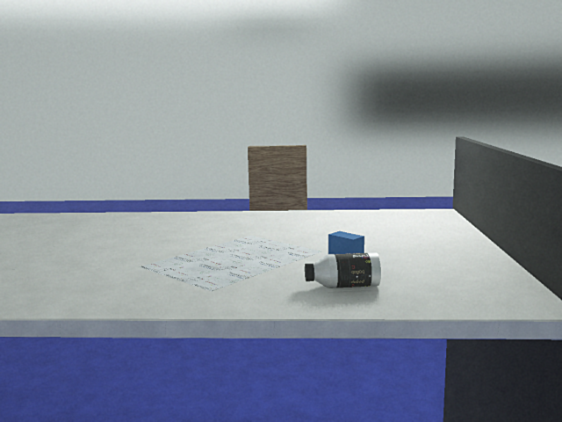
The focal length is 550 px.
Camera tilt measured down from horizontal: 12°
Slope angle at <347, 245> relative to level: 90°
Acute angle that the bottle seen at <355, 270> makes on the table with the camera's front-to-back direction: 86°
